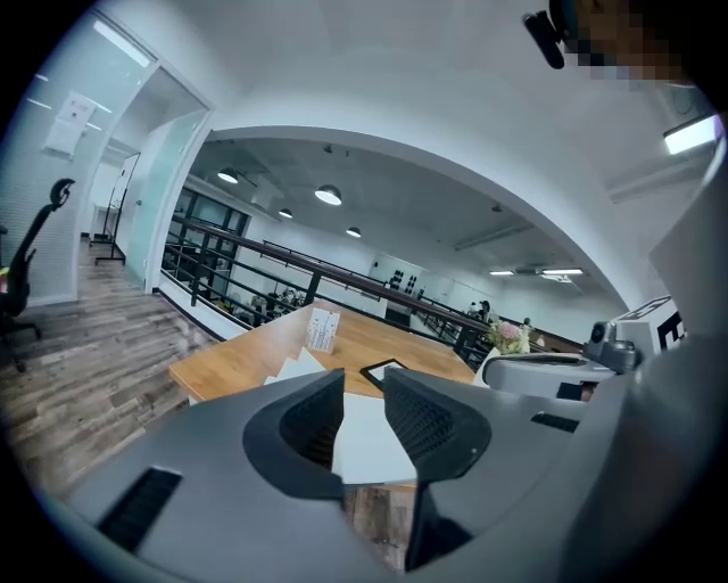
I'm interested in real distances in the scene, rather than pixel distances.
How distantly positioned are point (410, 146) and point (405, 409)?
1.69 meters

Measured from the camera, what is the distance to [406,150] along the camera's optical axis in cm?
122.7

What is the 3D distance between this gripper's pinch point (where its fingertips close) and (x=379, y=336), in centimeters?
80.9

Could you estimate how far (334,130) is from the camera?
1191mm

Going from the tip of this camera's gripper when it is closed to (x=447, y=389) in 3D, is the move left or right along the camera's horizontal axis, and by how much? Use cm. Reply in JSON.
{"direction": "right", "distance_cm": 3.2}

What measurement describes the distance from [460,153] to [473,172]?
20.7cm

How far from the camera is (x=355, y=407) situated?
0.34 meters

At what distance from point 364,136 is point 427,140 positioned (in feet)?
1.76

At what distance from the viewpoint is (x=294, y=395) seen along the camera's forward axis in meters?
0.07

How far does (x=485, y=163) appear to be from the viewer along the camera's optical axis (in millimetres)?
1127

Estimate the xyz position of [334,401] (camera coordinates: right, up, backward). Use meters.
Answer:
(-0.019, -0.072, -0.097)

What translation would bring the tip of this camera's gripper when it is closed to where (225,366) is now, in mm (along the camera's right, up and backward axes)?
(-306, -116, -181)

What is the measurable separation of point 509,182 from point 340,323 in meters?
1.84

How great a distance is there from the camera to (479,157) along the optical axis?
1.13m

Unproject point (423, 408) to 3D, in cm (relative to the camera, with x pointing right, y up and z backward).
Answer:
(2.8, -5.8, -7.0)

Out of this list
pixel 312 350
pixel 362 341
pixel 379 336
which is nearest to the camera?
pixel 312 350

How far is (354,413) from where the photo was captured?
1.029ft

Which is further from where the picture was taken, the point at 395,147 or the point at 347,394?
the point at 395,147

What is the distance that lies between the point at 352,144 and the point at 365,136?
191 millimetres

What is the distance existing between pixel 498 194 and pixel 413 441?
6.360ft

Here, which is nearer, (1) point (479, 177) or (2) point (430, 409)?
(2) point (430, 409)

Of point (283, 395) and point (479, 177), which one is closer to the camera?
point (283, 395)

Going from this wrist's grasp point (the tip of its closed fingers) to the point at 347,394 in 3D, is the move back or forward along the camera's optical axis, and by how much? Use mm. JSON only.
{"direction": "forward", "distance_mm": 263}

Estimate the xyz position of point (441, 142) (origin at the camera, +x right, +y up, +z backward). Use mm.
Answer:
(664, 1246, -1138)

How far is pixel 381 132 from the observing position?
116.2 centimetres

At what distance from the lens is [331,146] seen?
9.134 feet

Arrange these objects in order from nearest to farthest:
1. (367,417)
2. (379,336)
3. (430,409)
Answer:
(430,409)
(367,417)
(379,336)
